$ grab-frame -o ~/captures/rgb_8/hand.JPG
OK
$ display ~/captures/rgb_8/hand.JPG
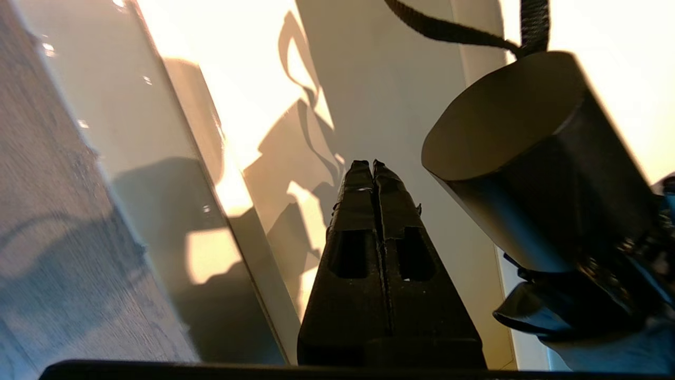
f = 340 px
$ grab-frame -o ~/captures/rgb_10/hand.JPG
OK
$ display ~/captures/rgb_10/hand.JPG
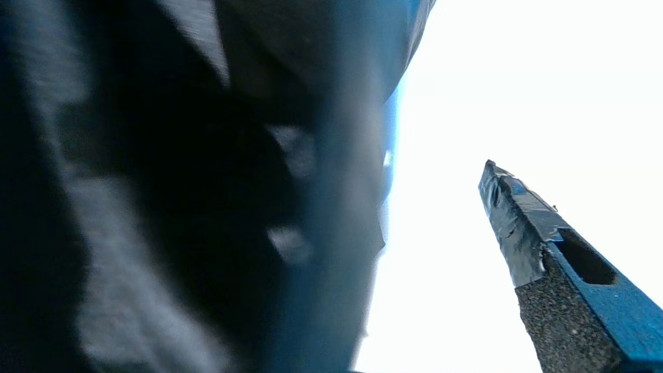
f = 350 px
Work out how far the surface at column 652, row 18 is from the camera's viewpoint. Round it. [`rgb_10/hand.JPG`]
47 centimeters
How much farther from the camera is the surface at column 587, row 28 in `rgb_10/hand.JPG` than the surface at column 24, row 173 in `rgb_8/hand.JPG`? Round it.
10 centimeters
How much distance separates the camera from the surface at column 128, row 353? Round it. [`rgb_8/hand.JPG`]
46 centimeters
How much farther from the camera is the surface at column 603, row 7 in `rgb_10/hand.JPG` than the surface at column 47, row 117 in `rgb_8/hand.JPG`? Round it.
9 centimeters
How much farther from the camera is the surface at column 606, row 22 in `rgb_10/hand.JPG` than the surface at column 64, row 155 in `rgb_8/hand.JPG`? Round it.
8 centimeters
